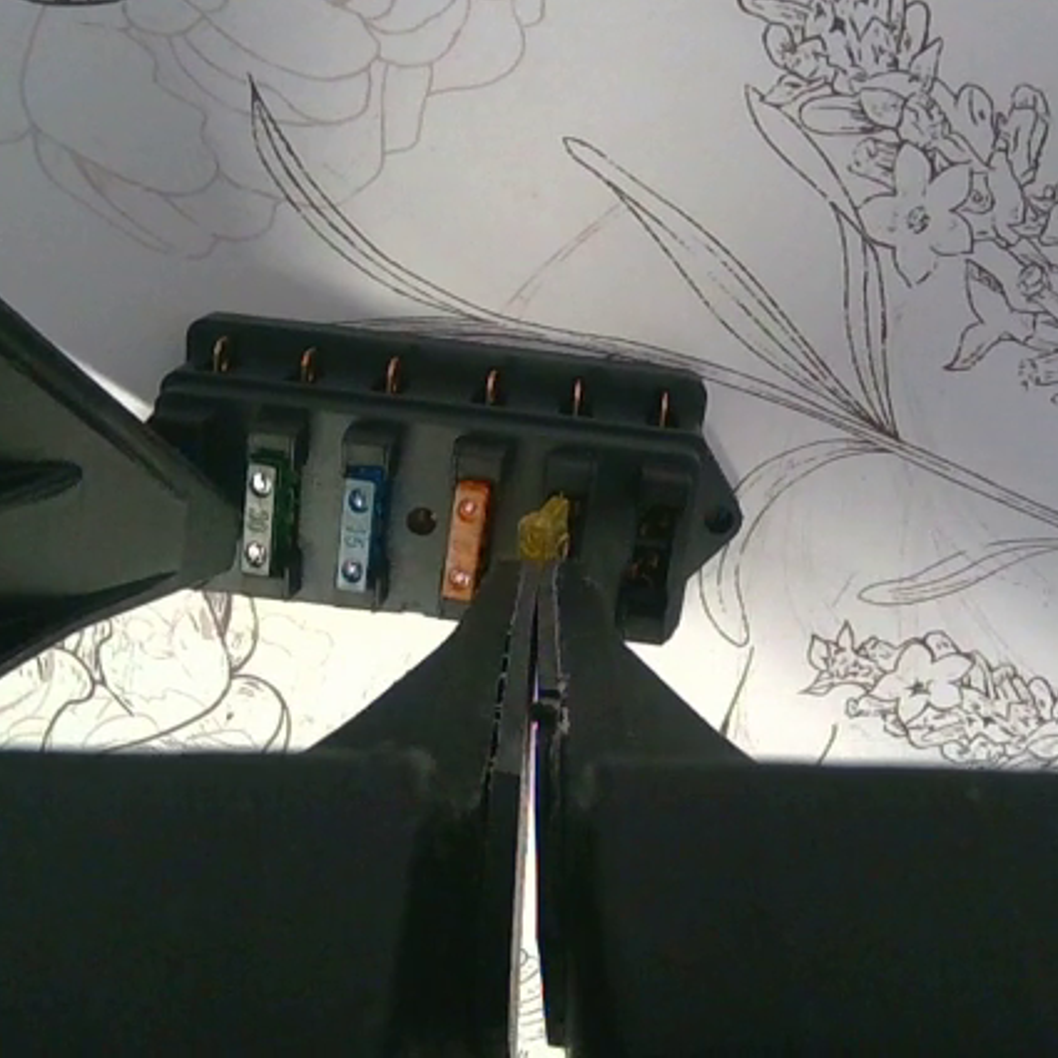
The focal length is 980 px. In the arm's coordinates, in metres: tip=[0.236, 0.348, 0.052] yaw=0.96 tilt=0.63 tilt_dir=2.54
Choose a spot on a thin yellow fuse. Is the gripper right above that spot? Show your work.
Thin yellow fuse: pixel (543, 529)
Going straight down, the gripper lands at: (516, 537)
Offset right in the picture ≈ 0.005 m
Offset up in the picture ≈ 0.003 m
Picture right, in the arm's axes = (cos(yaw), sin(yaw)) = (cos(0.96), sin(0.96)) = (0.574, 0.819)
Picture up, in the arm's axes = (-sin(yaw), cos(yaw)) = (-0.819, 0.574)
Move = offset right × picture right + offset up × picture up = 0.005 × (0.574, 0.819) + 0.003 × (-0.819, 0.574) = (0.000, 0.006) m
Goal = tip + move = (0.236, 0.348) + (0.000, 0.006) = (0.236, 0.354) m
Length of the move = √(0.000² + 0.006²) = 0.006 m
Lined up (within 0.02 m)? 0.006 < 0.02, so yes
